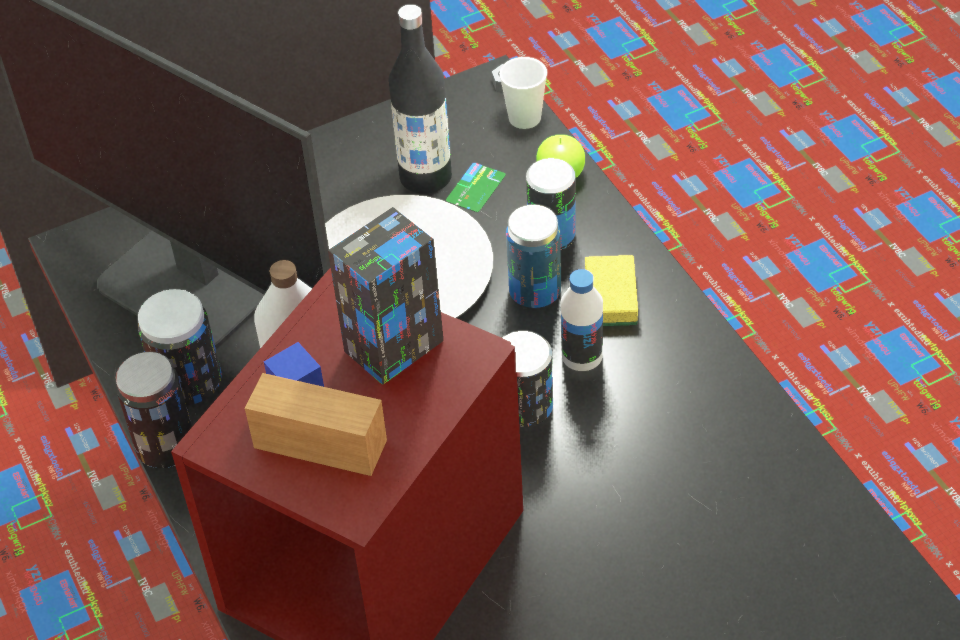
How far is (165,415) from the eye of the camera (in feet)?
7.20

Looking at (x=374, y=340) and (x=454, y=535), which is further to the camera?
(x=454, y=535)

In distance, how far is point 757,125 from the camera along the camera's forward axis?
141.27 inches

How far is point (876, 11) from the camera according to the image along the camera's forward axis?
3.80 m

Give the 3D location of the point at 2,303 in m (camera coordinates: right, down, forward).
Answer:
(-0.895, -0.031, 3.368)

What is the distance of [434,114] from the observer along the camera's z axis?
2.47m

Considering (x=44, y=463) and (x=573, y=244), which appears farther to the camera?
(x=44, y=463)

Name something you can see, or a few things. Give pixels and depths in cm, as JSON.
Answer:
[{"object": "block", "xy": [316, 424], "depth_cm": 182.4}, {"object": "bottle", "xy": [582, 323], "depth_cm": 227.4}]

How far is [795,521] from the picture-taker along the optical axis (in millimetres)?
2178

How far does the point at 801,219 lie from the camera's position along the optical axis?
3.41 metres

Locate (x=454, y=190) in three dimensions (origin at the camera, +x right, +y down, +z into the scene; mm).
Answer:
(-37, -185, 2573)

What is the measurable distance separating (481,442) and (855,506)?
0.51 meters

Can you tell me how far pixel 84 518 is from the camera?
3.04 m

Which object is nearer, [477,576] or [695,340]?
[477,576]

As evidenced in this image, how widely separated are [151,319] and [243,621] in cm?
40.4

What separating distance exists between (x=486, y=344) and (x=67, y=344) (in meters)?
1.40

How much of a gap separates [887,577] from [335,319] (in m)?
0.72

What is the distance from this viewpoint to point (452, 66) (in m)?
3.75
